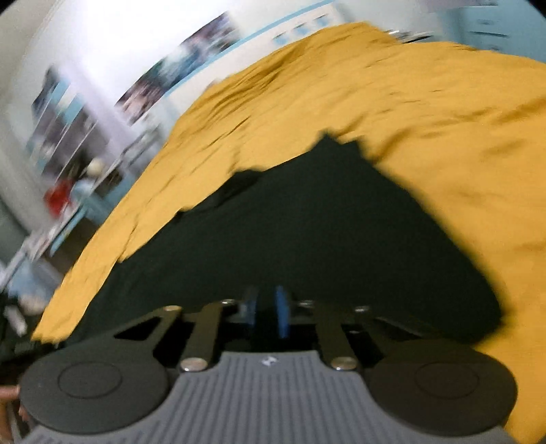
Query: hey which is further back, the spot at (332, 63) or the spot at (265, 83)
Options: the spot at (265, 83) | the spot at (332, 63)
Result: the spot at (265, 83)
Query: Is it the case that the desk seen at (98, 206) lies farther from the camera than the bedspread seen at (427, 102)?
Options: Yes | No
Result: Yes
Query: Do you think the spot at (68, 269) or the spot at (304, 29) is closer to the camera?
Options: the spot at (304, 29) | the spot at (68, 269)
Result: the spot at (304, 29)
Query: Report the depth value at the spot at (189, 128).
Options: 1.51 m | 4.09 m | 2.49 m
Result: 1.51 m
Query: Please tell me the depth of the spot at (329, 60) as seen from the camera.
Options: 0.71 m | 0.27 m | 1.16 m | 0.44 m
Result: 1.16 m
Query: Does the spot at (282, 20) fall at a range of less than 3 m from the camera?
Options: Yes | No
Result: Yes
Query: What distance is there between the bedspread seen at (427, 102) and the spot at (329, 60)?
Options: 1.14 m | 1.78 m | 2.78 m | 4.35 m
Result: 1.14 m
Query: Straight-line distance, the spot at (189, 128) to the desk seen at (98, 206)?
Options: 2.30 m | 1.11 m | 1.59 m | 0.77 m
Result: 0.77 m
